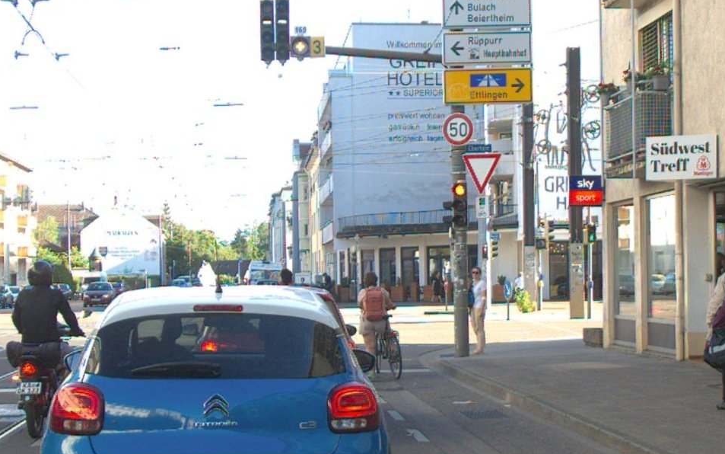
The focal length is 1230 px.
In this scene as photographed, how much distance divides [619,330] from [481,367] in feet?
15.1

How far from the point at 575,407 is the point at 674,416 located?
4.63 feet

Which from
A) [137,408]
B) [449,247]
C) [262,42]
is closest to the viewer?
[137,408]

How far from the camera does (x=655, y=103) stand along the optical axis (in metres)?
19.3

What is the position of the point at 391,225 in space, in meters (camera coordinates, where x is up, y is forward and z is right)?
(0.06, 68.94, 1.61)

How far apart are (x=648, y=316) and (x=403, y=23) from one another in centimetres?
5530

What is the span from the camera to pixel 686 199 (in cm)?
1904

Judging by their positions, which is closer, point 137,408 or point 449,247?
point 137,408

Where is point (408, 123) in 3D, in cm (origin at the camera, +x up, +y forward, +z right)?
(598, 7465, 278)

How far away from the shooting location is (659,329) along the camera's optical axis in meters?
20.5

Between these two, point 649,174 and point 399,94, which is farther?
point 399,94

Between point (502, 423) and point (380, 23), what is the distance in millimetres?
62917

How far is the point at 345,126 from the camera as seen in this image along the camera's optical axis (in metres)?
74.5

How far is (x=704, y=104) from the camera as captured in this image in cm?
1825

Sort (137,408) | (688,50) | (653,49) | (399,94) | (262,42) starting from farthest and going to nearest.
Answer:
(399,94), (262,42), (653,49), (688,50), (137,408)

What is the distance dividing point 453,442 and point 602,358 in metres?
8.84

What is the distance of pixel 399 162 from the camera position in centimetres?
7445

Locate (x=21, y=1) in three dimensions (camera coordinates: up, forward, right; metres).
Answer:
(3.15, 18.16, -5.01)

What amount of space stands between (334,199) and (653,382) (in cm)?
5882

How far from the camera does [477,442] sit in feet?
39.1

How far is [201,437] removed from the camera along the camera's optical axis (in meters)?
5.51

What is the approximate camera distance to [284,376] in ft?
18.5
